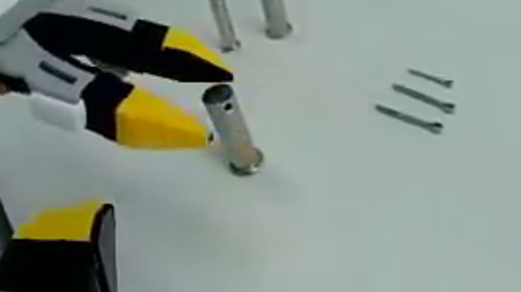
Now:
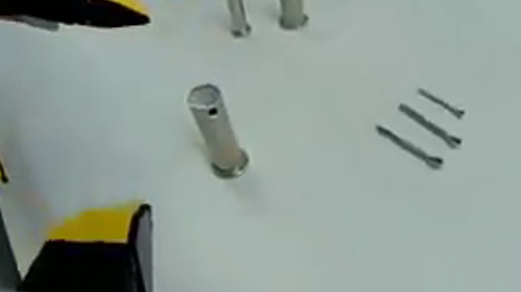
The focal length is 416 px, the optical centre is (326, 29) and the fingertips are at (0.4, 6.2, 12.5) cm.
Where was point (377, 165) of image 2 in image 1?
[380, 140]
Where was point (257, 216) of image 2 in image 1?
[276, 209]
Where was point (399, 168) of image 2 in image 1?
[401, 139]
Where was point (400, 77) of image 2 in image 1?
[388, 61]
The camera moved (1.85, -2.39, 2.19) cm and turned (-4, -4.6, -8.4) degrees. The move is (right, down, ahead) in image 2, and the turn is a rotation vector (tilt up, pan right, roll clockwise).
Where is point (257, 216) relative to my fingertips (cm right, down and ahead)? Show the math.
Same point in image 1: (276, 209)
Lens distortion: too large to triangulate
Depth by eye ≈ 22.5 cm
Right of the camera ≈ -4.1 cm
Down from the camera ≈ 11.0 cm
Offset = (right, down, depth) − fingertips = (-4.1, 11.0, 22.5) − (0.4, 6.2, 12.5) = (-4.5, 4.8, 10.0) cm
Between the fingers? no
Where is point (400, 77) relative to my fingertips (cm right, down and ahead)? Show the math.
Same point in image 1: (388, 61)
Lens distortion: small
Without the rotation = (388, 61) rotated by (4, 4.6, 8.4) degrees = (419, 44)
Disparity in y = 44 − 77 = -33 px
Pixels from centre = 44 − 29 = 15 px
Depth = (focal length × move down − pixels from centre × move ahead) ÷ disparity = (416 × (-2.39) − 15 × 2.19) ÷ (-33) = (-994.24 − 32.85) ÷ (-33) = -1027.09 ÷ (-33) = 31.1 cm
Right of the camera = (x − centre x) × depth ÷ focal length = (400 − 326) × 31.1 ÷ 416 = 5.5 cm
Down from the camera = (y − centre y) × depth ÷ focal length = (77 − 29) × 31.1 ÷ 416 = 3.6 cm
Offset = (right, down, depth) − fingertips = (5.5, 3.6, 31.1) − (0.4, 6.2, 12.5) = (5.1, -2.6, 18.6) cm
Between the fingers? no
